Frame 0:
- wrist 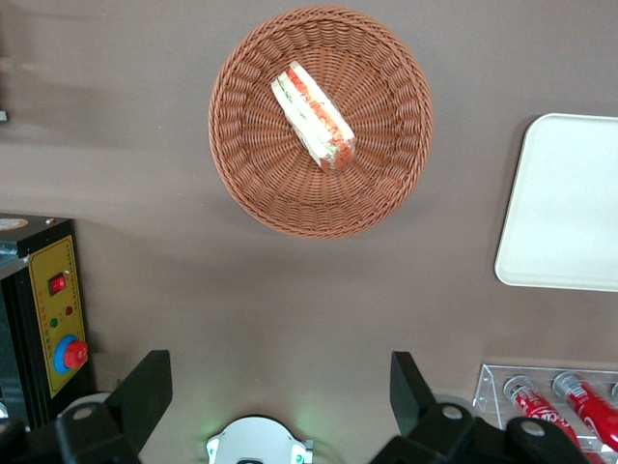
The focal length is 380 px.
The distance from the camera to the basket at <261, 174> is 55 centimetres.
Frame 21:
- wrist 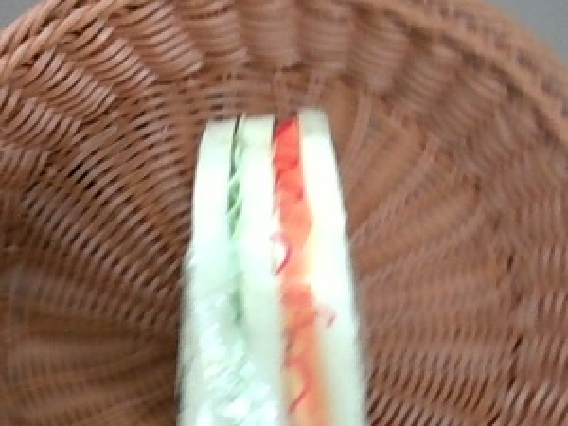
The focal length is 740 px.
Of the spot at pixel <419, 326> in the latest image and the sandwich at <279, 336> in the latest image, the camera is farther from the spot at pixel <419, 326> in the latest image.
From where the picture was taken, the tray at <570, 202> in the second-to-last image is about 57 centimetres away.
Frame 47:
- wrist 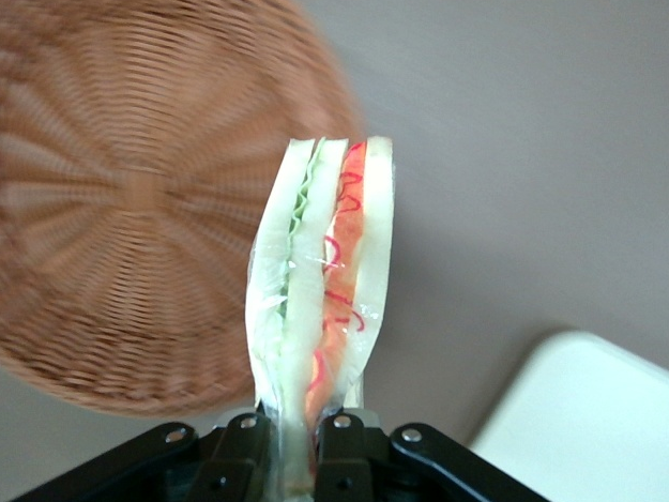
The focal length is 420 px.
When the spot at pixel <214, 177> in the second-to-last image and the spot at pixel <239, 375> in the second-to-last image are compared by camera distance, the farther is the spot at pixel <214, 177> in the second-to-last image.
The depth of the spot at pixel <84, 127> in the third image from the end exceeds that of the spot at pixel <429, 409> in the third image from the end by 43 centimetres.
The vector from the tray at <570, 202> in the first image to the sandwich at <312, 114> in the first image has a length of 43 centimetres.
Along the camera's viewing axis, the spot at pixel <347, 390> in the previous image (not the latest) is 22 centimetres out.
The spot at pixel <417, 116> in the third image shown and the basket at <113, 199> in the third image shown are 22 centimetres apart.
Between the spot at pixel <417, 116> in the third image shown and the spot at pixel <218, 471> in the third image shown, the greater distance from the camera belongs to the spot at pixel <417, 116> in the third image shown.
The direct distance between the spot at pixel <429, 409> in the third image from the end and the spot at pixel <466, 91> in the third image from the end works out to 52 centimetres.
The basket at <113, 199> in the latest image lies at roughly 29 centimetres from the camera.
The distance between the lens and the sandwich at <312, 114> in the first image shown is 44 centimetres.
